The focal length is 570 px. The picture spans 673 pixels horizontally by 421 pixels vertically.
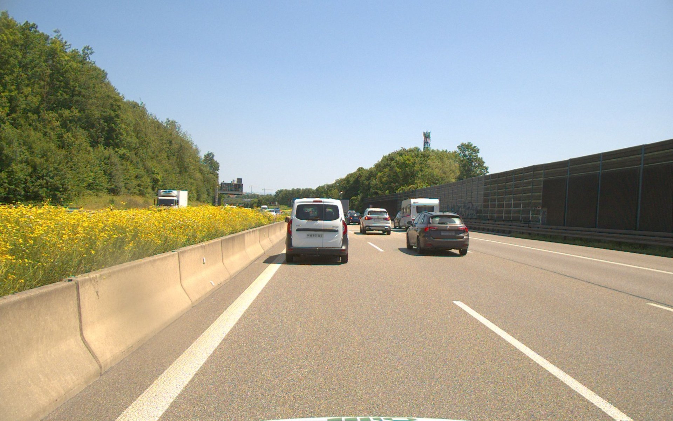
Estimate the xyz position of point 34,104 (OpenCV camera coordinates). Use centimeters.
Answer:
(-3521, -1120, 6481)

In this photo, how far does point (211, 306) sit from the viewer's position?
29.0ft

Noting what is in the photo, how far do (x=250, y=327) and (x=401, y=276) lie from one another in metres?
6.36

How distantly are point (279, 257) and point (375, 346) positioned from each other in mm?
11730

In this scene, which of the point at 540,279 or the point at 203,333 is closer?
the point at 203,333

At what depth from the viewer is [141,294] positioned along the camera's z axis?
21.9 feet

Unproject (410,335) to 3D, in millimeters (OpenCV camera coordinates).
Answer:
(842, 1503, 6968)

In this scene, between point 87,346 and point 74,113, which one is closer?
point 87,346

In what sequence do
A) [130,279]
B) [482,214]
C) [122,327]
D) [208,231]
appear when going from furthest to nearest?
1. [482,214]
2. [208,231]
3. [130,279]
4. [122,327]

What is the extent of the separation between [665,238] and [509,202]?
23227mm

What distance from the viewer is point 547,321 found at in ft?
26.6

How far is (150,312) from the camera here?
6.82m

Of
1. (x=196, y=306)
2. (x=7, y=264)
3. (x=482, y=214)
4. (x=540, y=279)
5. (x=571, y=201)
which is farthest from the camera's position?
(x=482, y=214)

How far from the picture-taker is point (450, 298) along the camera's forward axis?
10023 millimetres

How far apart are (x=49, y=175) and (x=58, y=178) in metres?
0.82

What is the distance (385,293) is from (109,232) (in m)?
5.30

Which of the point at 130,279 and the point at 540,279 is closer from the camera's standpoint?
the point at 130,279

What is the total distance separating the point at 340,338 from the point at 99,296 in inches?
109

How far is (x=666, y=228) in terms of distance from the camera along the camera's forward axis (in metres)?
25.6

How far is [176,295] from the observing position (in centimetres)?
802

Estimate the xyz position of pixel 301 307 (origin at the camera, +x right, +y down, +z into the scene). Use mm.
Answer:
(-642, 1505, 8893)

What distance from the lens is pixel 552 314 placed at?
8.56 meters

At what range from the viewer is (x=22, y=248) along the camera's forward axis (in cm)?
530
